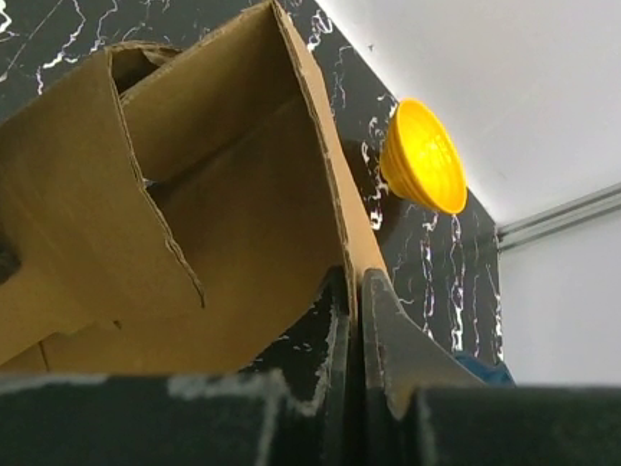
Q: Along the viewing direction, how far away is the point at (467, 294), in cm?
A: About 62.9 centimeters
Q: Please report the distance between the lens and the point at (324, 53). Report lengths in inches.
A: About 22.4 inches
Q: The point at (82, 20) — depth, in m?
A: About 0.348 meters
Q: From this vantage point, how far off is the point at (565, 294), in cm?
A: About 70.6 centimeters
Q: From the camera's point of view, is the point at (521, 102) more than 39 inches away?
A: No
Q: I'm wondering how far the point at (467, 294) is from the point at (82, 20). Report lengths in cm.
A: About 46.7 centimeters
